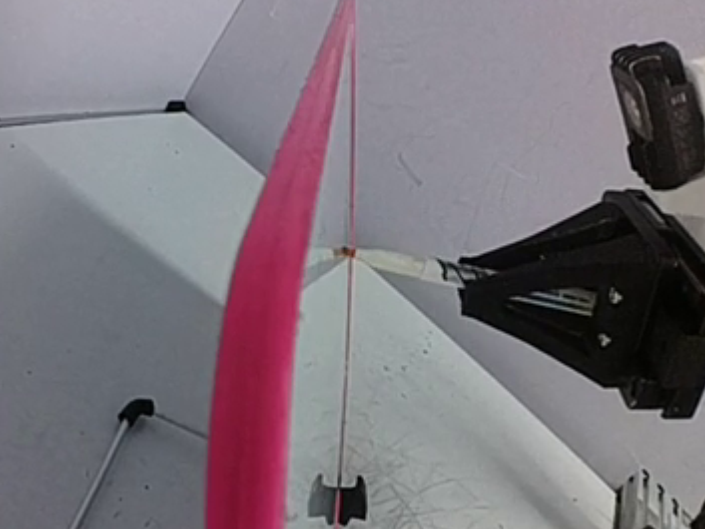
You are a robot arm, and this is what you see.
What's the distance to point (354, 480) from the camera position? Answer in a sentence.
It's about 18.6 in away.
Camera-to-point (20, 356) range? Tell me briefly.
About 15.2 in.
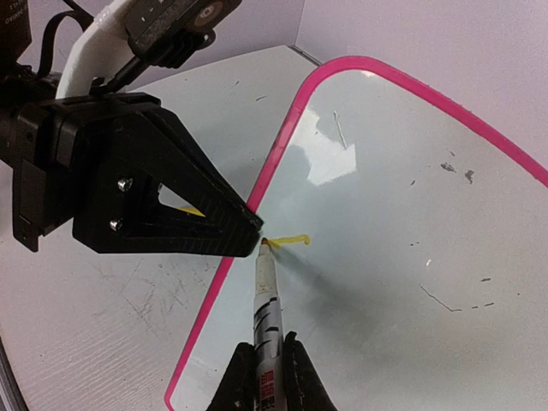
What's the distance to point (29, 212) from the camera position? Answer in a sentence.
It's about 3.7 in away.
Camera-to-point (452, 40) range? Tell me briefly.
About 15.3 in.
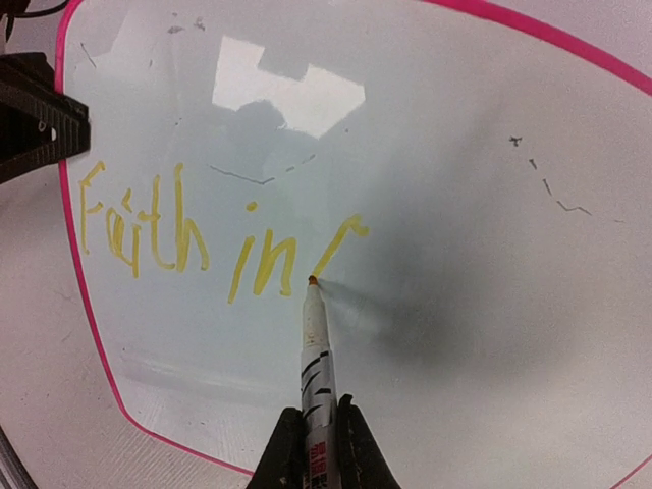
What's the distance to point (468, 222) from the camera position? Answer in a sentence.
It's about 4.4 in away.
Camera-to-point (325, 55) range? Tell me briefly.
About 3.7 in.
